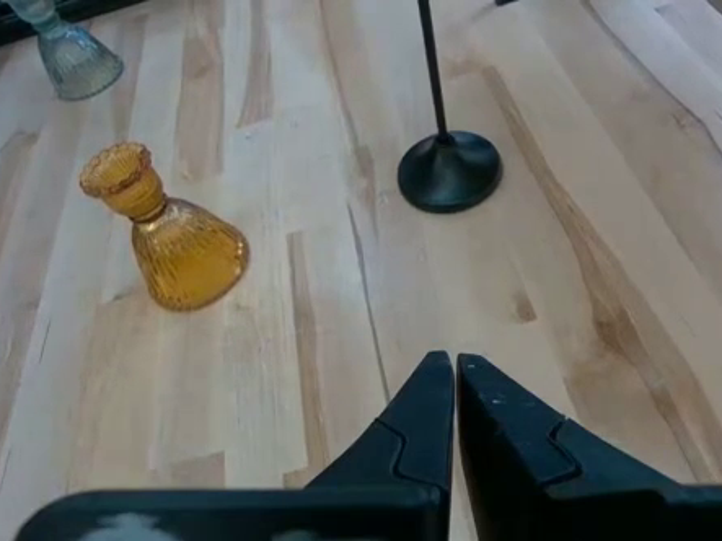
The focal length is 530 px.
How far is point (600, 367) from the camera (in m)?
0.259
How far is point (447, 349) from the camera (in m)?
0.280
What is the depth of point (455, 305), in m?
0.294
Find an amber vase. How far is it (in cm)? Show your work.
Pixel: (189, 246)
Opposite edges: (119, 144), (218, 298)
Size in the image = √((218 − 119)² + (298 − 144)²) = 183 px
Real size ≈ 10.1 cm
Depth = focal length × real size / size in the image = 530 × 10.1 / 183 = 29.3 cm
